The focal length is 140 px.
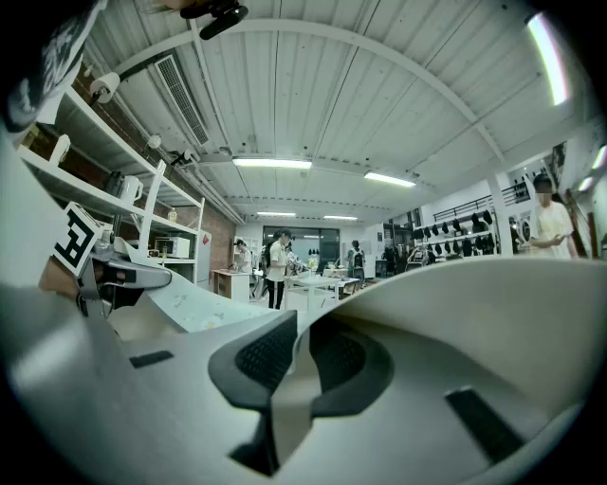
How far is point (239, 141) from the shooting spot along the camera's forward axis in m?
1.928

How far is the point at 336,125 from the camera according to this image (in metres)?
1.672

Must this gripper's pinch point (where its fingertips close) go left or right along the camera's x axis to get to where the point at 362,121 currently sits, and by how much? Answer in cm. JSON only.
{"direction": "right", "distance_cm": 81.9}

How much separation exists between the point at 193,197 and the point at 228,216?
1829 mm

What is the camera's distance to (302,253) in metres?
4.870

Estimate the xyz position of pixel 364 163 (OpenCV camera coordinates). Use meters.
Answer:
(1.178, -1.482, 2.450)

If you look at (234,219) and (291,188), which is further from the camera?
(234,219)

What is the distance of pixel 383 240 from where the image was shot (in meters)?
5.037

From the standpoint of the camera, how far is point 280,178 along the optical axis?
10.197 ft

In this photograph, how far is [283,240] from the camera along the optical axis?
7.004 ft

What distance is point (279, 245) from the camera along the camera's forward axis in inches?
82.71

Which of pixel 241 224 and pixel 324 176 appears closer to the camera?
pixel 324 176

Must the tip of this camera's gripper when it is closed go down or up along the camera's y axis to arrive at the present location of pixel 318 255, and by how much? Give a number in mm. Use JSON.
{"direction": "down", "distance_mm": 483}

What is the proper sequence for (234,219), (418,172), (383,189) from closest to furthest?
1. (418,172)
2. (383,189)
3. (234,219)

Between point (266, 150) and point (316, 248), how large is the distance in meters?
3.472

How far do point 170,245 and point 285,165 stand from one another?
1976 mm

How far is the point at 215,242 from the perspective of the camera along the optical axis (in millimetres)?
3785

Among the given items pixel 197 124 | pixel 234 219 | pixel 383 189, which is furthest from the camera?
pixel 234 219

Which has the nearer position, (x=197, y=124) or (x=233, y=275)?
(x=197, y=124)

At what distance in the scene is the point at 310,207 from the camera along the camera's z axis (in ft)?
14.269

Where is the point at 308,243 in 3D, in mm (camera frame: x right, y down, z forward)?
(172, 143, 4930)

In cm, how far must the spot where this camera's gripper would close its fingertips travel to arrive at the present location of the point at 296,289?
229.6

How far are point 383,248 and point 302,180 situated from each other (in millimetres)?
3935

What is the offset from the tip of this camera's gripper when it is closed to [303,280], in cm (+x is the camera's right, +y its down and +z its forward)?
(1.0, 53.8, 189.6)

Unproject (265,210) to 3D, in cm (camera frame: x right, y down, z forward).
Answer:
(-127.5, -96.0, 456.6)

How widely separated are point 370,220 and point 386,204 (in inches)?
32.10

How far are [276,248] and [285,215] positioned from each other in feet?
9.282
